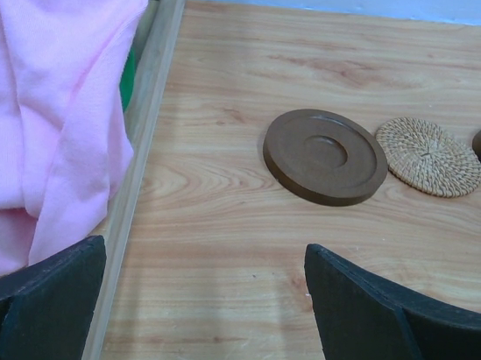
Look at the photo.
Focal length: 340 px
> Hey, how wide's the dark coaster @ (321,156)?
approximately 10.6 cm
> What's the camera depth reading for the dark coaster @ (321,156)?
approximately 30.4 cm
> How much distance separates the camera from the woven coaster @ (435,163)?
approximately 31.4 cm
